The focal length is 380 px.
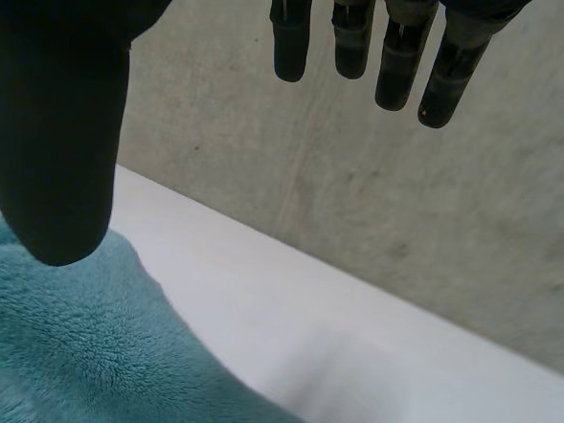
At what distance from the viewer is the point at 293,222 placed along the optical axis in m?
0.66

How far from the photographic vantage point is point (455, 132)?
20.78 inches

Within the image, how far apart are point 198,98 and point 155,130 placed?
12.9 cm

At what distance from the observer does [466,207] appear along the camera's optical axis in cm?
53.4

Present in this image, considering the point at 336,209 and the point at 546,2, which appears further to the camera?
the point at 336,209

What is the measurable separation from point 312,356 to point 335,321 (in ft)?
0.27

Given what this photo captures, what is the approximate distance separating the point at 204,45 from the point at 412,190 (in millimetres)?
457

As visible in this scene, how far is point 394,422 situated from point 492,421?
0.12 meters

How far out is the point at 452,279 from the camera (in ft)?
1.82

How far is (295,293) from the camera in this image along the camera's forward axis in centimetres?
52.7

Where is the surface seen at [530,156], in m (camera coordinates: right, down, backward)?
(0.324, -0.072, -0.493)

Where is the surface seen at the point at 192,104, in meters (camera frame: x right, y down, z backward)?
(-0.172, -0.206, -0.725)

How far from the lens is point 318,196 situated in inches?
24.94

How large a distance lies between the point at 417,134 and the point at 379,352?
1.012ft

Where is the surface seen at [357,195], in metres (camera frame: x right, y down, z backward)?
(0.120, -0.025, -0.604)

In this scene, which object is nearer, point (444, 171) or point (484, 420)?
point (484, 420)

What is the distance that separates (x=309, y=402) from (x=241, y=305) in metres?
0.15

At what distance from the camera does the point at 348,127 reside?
59.6 cm

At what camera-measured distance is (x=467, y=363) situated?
0.48 meters

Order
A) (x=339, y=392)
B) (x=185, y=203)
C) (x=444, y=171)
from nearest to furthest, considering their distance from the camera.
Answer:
(x=339, y=392) → (x=444, y=171) → (x=185, y=203)

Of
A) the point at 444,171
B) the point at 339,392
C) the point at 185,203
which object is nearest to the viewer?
the point at 339,392

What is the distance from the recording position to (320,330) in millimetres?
468

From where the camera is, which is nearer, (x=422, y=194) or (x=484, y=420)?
(x=484, y=420)
